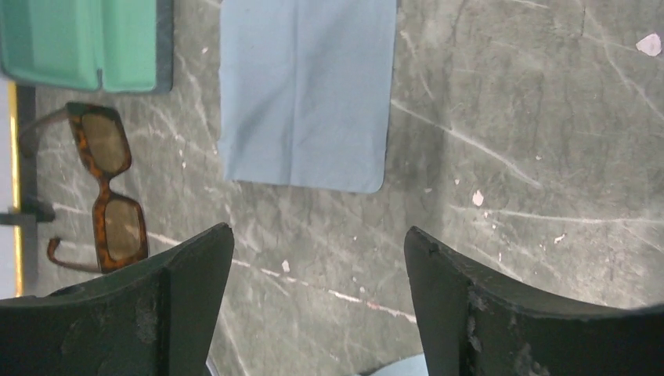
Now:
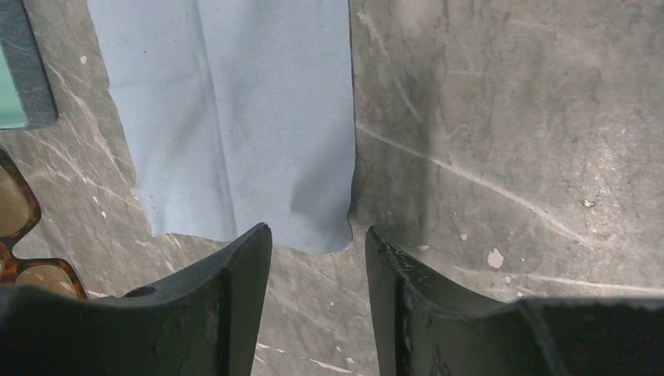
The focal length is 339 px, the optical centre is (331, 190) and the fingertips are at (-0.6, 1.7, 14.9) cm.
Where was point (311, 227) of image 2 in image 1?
[350, 174]
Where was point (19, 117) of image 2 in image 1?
[148, 84]
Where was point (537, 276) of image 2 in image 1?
[506, 211]
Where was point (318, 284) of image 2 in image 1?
[346, 221]
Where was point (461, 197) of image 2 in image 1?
[456, 152]
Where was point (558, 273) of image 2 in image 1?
[520, 209]
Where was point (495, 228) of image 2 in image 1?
[478, 175]
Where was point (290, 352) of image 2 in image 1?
[313, 285]
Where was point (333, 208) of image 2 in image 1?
[370, 160]
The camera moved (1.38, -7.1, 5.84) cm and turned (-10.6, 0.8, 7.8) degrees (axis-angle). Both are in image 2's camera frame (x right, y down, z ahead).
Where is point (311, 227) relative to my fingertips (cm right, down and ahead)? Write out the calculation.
Same point in image 1: (350, 174)
Lens distortion: small
Without the rotation = (350, 174) rotated by (10.6, -0.8, -7.8) degrees = (339, 108)
Parallax in y = 108 - 227 = -119 px
Pixels from centre = 108 - 190 = -82 px
Depth = (focal length * move down - pixels from centre * move ahead) / parallax = (339 * (-7.1) - (-82) * 5.84) / (-119) = (-2406.9 - (-478.88)) / (-119) = -1928.02 / (-119) = 16.2 cm
Right of the camera = (x - centre x) * depth / focal length = (311 - 331) * 16.2 / 339 = -1.0 cm
Down from the camera = (y - centre y) * depth / focal length = (227 - 190) * 16.2 / 339 = 1.8 cm
From the fingertips = (right, down, depth) - fingertips = (-1.0, 1.8, 16.2) - (-0.6, 1.7, 14.9) = (-0.4, 0.1, 1.3) cm
Would closing now pinch that exact spot? maybe
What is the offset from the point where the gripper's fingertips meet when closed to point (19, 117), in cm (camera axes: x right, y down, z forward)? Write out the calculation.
Same point in image 1: (148, 84)
Lens distortion: small
Without the rotation = (148, 84) rotated by (10.6, -0.8, -7.8) degrees = (110, 38)
Parallax in x = 110 - 19 = 91 px
Pixels from centre = 110 - 331 = -221 px
Depth = (focal length * move right - pixels from centre * move ahead) / parallax = (339 * 1.38 - (-221) * 5.84) / 91 = (467.82 - (-1290.64)) / 91 = 1758.46 / 91 = 19.3 cm
Right of the camera ≈ -18.0 cm
Down from the camera ≈ -4.2 cm
From the fingertips = (right, down, depth) - fingertips = (-18.0, -4.2, 19.3) - (-0.6, 1.7, 14.9) = (-17.4, -5.9, 4.4) cm
Would closing now pinch that exact spot? no
